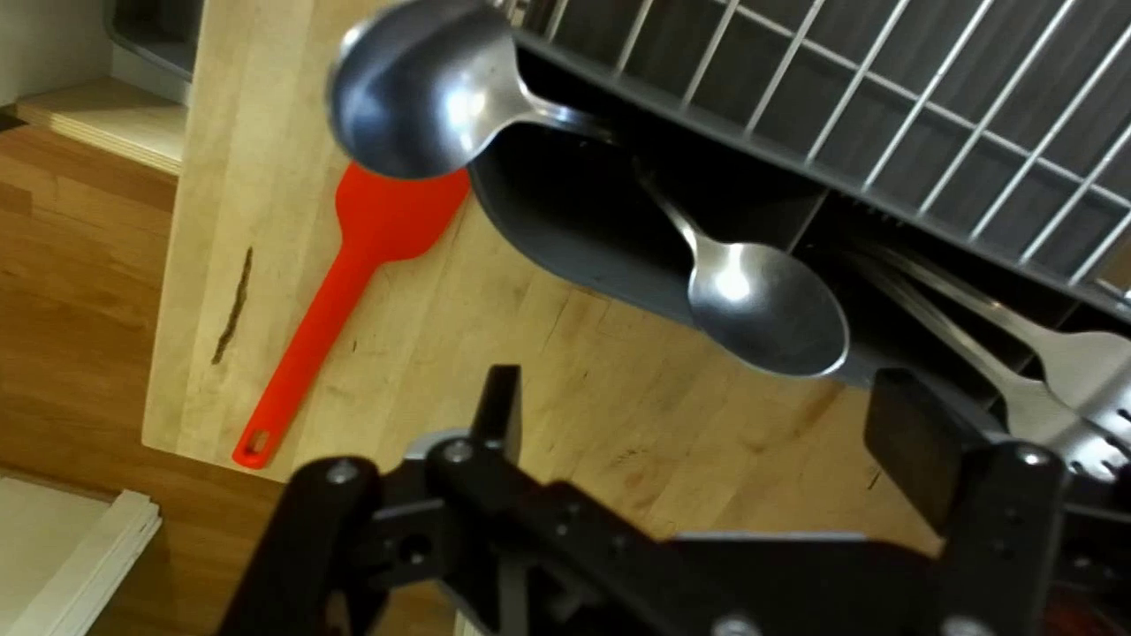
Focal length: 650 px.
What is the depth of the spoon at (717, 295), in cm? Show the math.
Actual size ≈ 2.9 cm
Endpoints: (699, 326), (750, 243)
Apparent size = √((750 - 699)² + (326 - 243)²) = 97 px
Distance = focal length × actual size / apparent size = 650 × 2.9 / 97 = 19.4 cm
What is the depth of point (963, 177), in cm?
29.0
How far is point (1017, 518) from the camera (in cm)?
9.1
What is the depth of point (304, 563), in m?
0.09
